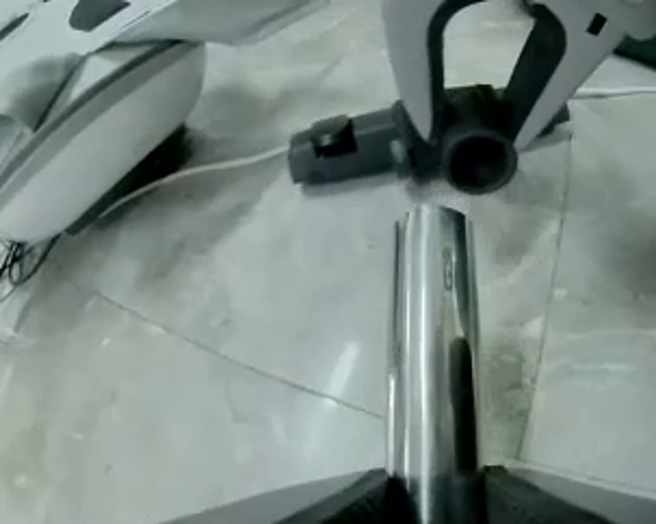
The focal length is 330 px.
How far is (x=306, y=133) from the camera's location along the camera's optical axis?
0.287m

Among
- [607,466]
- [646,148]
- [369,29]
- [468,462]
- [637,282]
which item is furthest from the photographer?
[369,29]

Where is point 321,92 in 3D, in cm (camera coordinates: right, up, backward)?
(-1.6, 20.9, -39.9)

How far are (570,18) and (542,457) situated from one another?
0.707ft

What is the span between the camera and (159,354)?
251 millimetres

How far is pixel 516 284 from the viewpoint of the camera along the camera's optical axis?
0.613 ft

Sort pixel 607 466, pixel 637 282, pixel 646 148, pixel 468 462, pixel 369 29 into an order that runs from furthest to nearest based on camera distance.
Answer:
pixel 369 29, pixel 646 148, pixel 637 282, pixel 607 466, pixel 468 462

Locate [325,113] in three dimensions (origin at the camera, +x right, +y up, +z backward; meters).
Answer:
(-0.008, 0.164, -0.364)

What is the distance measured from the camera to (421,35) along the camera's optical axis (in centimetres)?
12.9

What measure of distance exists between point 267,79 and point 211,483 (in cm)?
49.1

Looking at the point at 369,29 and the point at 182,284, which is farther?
the point at 369,29

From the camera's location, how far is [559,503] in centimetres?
5.5

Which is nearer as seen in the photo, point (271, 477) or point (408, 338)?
point (408, 338)

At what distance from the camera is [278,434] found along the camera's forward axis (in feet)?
0.609

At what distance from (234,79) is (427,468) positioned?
579 millimetres

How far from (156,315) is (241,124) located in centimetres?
24.8

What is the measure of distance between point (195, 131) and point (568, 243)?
45.0 cm

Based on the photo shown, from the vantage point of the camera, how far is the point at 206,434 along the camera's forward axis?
0.201m

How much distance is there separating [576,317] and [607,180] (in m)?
0.141

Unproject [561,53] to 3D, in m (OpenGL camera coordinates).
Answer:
(0.099, 0.103, -0.116)

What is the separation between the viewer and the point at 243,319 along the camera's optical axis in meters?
0.240

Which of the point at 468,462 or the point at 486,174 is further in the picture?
the point at 486,174

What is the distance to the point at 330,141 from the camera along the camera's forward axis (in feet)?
0.870
